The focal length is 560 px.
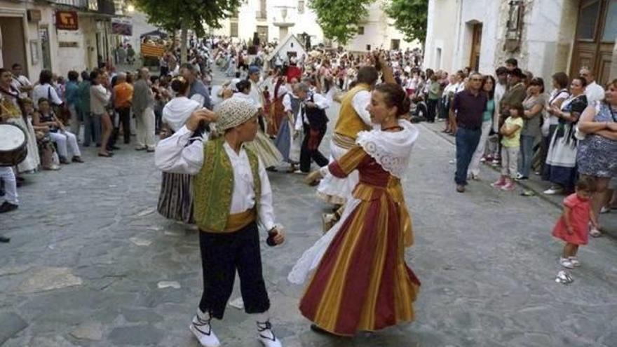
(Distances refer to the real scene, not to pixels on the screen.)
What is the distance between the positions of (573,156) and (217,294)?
231 inches

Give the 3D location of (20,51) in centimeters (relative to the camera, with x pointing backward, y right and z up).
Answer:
(-1428, -731, 310)

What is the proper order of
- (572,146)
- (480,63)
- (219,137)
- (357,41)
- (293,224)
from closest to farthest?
1. (219,137)
2. (293,224)
3. (572,146)
4. (480,63)
5. (357,41)

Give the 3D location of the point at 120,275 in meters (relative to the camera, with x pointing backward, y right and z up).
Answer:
(-4.91, -1.64, -0.89)

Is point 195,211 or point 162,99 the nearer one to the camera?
point 195,211

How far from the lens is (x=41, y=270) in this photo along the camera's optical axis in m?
4.96

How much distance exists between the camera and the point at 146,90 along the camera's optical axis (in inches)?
428

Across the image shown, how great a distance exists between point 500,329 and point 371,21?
47.4 metres

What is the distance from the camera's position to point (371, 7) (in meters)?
48.6

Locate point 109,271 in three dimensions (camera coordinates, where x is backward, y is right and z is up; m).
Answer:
(-4.98, -1.76, -0.87)

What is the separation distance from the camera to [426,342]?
3.95m

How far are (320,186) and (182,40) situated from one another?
55.3 ft

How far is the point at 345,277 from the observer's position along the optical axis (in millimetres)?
3553

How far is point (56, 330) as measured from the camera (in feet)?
13.0

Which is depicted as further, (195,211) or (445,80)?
(445,80)

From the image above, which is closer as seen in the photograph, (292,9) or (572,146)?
(572,146)

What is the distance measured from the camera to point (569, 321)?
4.32 metres

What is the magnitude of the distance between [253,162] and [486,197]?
5299mm

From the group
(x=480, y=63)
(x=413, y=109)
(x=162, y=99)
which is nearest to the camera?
(x=162, y=99)

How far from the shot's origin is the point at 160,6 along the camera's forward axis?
20484mm

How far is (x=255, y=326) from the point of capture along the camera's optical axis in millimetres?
4090

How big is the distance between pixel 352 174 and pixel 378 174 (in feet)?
7.73

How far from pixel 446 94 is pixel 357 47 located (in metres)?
37.0
